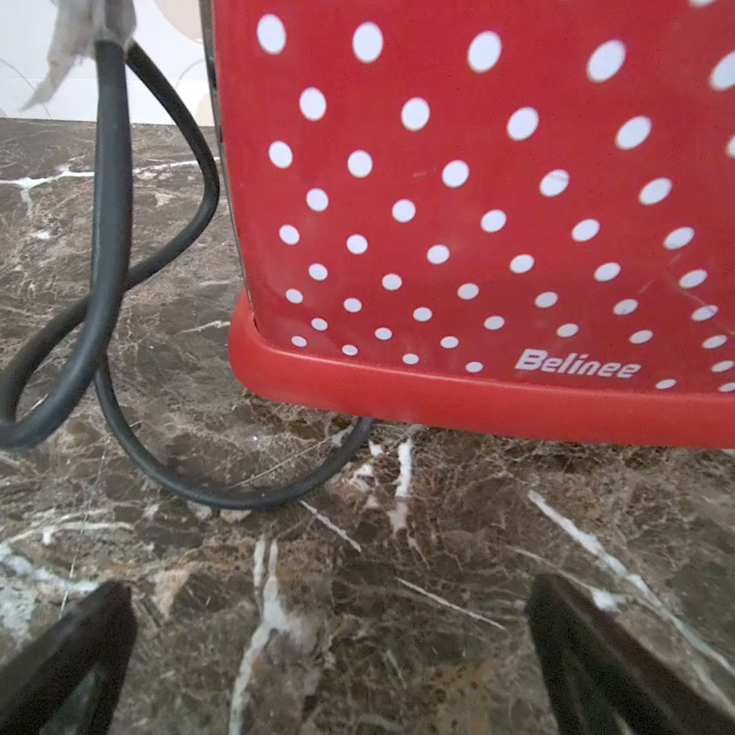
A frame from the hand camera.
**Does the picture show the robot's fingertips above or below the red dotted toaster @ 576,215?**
Below.

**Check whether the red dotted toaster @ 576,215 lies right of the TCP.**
Yes.

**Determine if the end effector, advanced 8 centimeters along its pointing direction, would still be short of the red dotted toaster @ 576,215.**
No.

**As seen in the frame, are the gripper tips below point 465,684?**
No.

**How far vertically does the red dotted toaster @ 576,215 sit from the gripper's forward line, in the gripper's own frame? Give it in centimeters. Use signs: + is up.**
7.3

